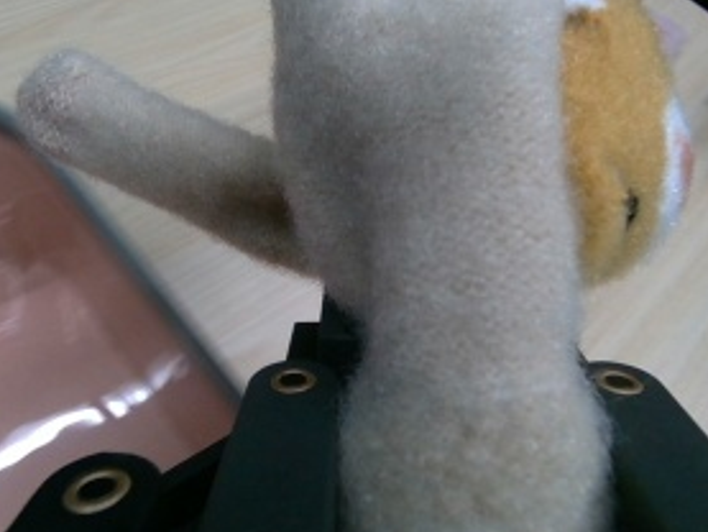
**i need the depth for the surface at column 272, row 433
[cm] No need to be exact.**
7 cm, roughly.

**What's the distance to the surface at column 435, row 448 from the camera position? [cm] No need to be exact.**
I'd say 6 cm.

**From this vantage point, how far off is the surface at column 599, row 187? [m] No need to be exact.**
Estimated at 0.08 m.

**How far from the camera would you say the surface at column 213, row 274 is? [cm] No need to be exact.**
The surface at column 213, row 274 sits about 27 cm away.

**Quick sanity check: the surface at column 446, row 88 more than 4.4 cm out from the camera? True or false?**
True.

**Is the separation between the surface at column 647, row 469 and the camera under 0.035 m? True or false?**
False.

